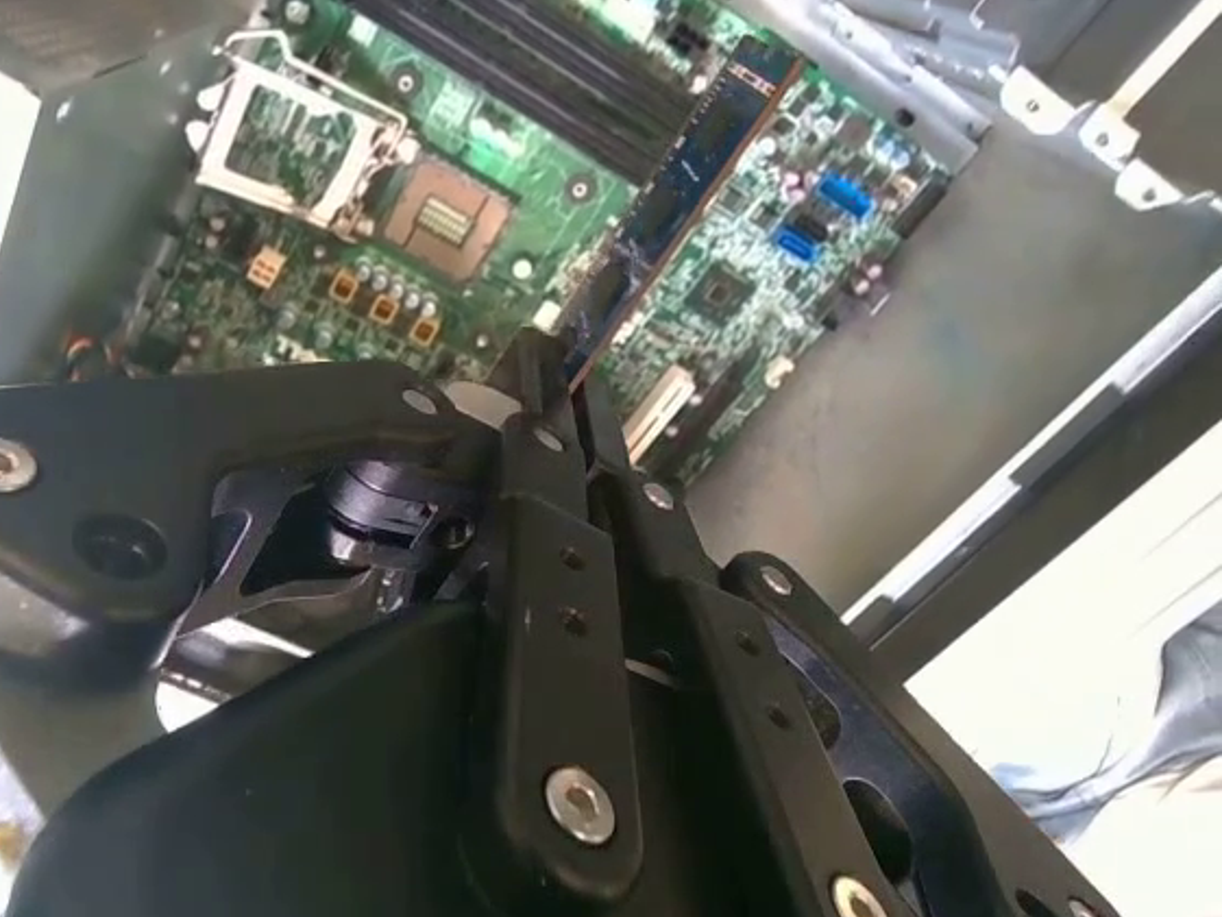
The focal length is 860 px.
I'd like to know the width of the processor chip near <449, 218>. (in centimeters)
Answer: I'd say 3.9 centimeters.
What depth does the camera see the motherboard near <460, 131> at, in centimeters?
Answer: Roughly 31.9 centimeters.
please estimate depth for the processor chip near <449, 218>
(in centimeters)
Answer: Approximately 33.5 centimeters.
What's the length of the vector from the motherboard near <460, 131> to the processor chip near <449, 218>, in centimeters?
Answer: My estimate is 3.4 centimeters.
